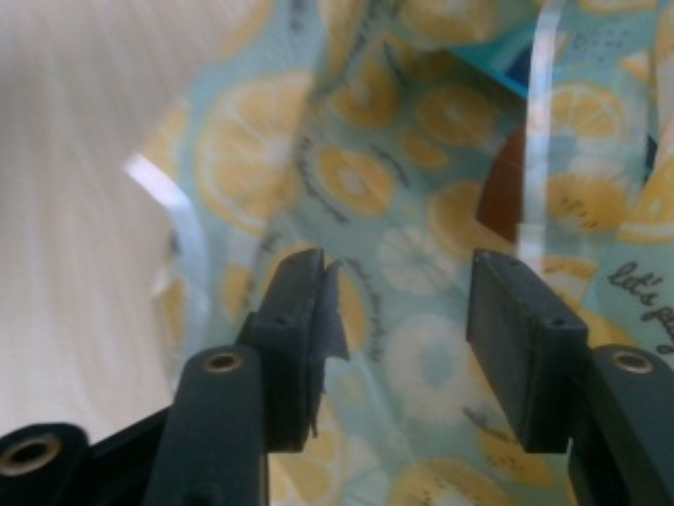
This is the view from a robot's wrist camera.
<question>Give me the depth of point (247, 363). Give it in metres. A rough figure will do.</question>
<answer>I'd say 0.07 metres.</answer>
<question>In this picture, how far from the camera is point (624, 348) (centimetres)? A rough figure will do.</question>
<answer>It's about 7 centimetres away.</answer>
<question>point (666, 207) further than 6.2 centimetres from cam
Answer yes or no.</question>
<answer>yes</answer>
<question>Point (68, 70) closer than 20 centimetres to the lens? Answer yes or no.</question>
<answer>no</answer>
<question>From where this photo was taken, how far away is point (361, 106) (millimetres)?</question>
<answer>Somewhere near 239 millimetres.</answer>
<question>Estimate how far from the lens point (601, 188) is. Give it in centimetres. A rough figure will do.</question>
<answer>Close to 15 centimetres.</answer>
